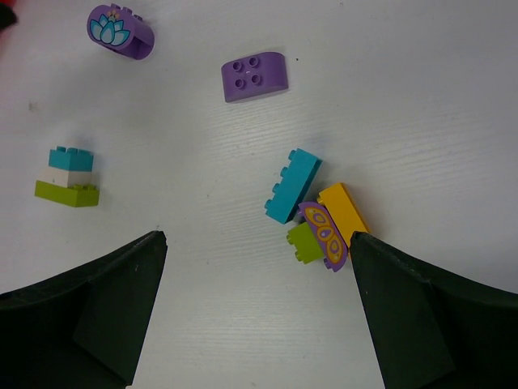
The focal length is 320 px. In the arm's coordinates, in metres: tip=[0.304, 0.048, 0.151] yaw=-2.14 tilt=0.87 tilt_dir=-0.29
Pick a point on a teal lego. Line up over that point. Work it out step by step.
Teal lego: pixel (297, 176)
Spot straight below the gripper: (304, 214)
Gap right in the picture ≈ -0.006 m
Gap up in the picture ≈ 0.031 m
Picture right, in the arm's axes = (cos(yaw), sin(yaw)) = (cos(-2.14), sin(-2.14)) = (-0.539, -0.842)
Picture up, in the arm's axes = (-sin(yaw), cos(yaw)) = (0.842, -0.539)
Move = gap right · picture right + gap up · picture up = -0.006 · (-0.539, -0.842) + 0.031 · (0.842, -0.539) = (0.029, -0.012) m
Goal = tip + move = (0.304, 0.048) + (0.029, -0.012) = (0.333, 0.036) m
Distance to move = √(0.029² + (-0.012)²) = 0.031 m
Lined up before the move (within 0.02 m)? 0.031 ≥ 0.02, so no
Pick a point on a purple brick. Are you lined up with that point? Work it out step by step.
Purple brick: pixel (257, 74)
Spot straight below the gripper: (304, 214)
Gap right in the picture ≈ -0.043 m
Gap up in the picture ≈ 0.121 m
Picture right, in the arm's axes = (cos(yaw), sin(yaw)) = (cos(-2.14), sin(-2.14)) = (-0.539, -0.842)
Picture up, in the arm's axes = (-sin(yaw), cos(yaw)) = (0.842, -0.539)
Move = gap right · picture right + gap up · picture up = -0.043 · (-0.539, -0.842) + 0.121 · (0.842, -0.539) = (0.125, -0.029) m
Goal = tip + move = (0.304, 0.048) + (0.125, -0.029) = (0.429, 0.019) m
Distance to move = √(0.125² + (-0.029)²) = 0.128 m
Lined up (within 0.02 m)? 0.128 ≥ 0.02, so no
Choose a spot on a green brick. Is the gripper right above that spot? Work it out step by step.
Green brick: pixel (78, 196)
Spot straight below the gripper: (304, 214)
Gap right in the picture ≈ -0.248 m
Gap up in the picture ≈ 0.012 m
Picture right, in the arm's axes = (cos(yaw), sin(yaw)) = (cos(-2.14), sin(-2.14)) = (-0.539, -0.842)
Picture up, in the arm's axes = (-sin(yaw), cos(yaw)) = (0.842, -0.539)
Move = gap right · picture right + gap up · picture up = -0.248 · (-0.539, -0.842) + 0.012 · (0.842, -0.539) = (0.144, 0.202) m
Goal = tip + move = (0.304, 0.048) + (0.144, 0.202) = (0.448, 0.250) m
Distance to move = √(0.144² + 0.202²) = 0.248 m
Lined up (within 0.02 m)? 0.248 ≥ 0.02, so no
